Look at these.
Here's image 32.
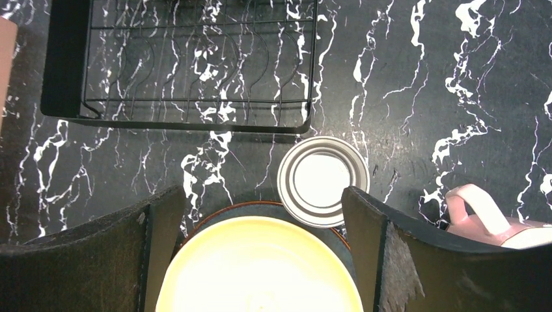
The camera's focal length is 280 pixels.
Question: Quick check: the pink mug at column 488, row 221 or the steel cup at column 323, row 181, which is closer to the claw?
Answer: The steel cup

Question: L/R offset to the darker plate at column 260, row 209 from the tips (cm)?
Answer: Left by 0.7 cm

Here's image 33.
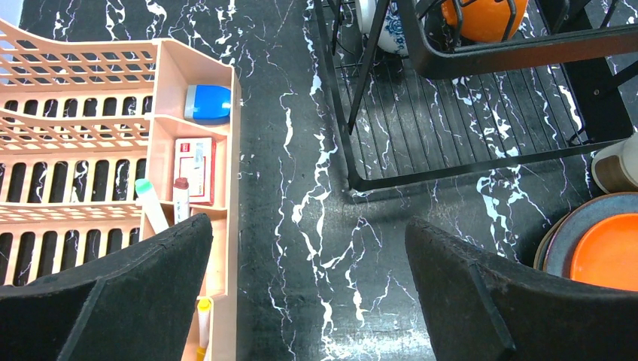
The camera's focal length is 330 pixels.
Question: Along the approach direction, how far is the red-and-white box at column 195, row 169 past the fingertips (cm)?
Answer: 14.1 cm

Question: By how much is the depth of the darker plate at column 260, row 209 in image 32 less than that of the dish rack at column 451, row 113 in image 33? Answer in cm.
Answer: 11.1 cm

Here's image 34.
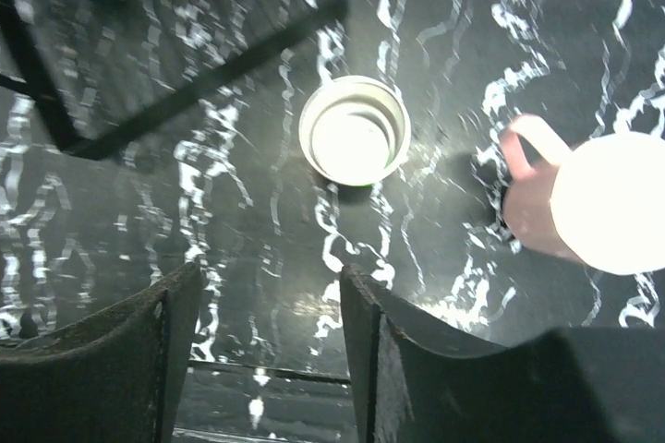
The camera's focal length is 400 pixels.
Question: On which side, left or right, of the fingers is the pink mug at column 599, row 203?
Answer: Right

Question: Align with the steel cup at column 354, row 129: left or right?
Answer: Right

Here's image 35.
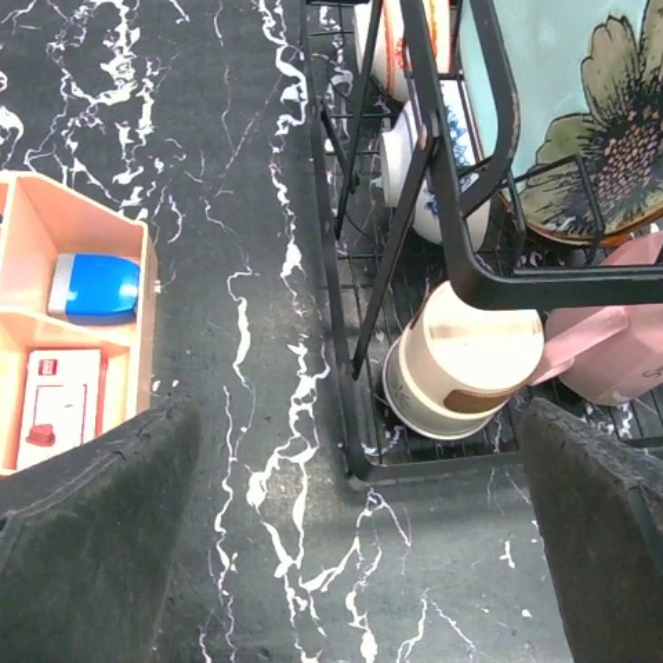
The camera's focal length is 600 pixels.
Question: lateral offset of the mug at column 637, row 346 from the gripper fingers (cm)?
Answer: Right by 14.9 cm

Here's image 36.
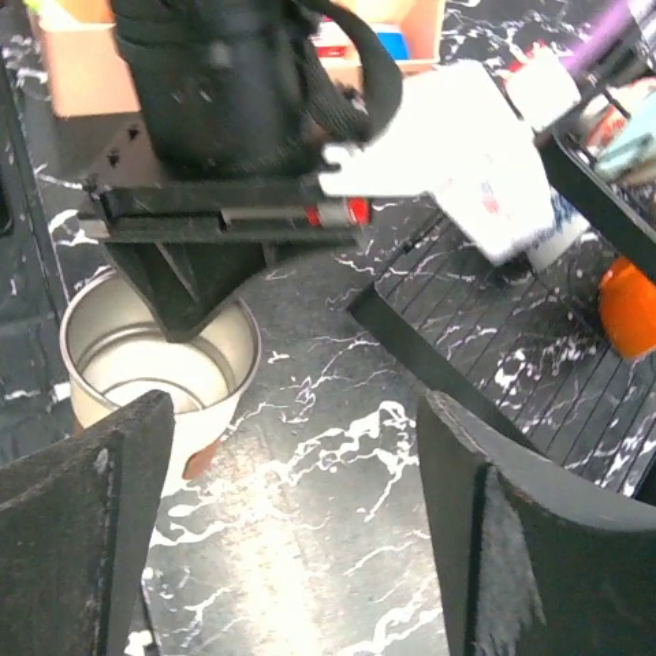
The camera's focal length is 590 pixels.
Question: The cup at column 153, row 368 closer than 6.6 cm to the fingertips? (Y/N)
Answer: N

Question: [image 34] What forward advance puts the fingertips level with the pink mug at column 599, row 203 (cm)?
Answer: 7.8 cm

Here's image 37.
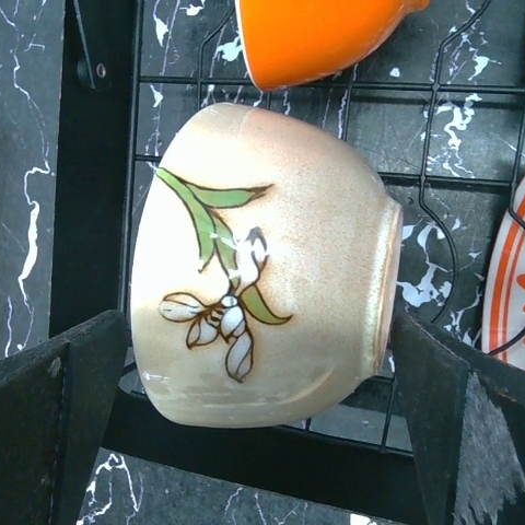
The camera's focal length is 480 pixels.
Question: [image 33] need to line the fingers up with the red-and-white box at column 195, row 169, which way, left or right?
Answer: Left

